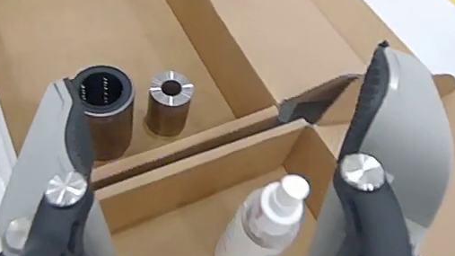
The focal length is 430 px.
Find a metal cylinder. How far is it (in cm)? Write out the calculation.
Position in the image: (170, 92)
Endpoints: (159, 136), (175, 71)
Size in pixels = sqrt((175 - 159)^2 + (136 - 71)^2) = 67 px
Real size ≈ 6.2 cm
Distance = focal length * real size / size in pixels = 430 * 6.2 / 67 = 39.8 cm
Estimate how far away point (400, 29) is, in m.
1.593
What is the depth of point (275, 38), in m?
0.446
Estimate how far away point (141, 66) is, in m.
0.443
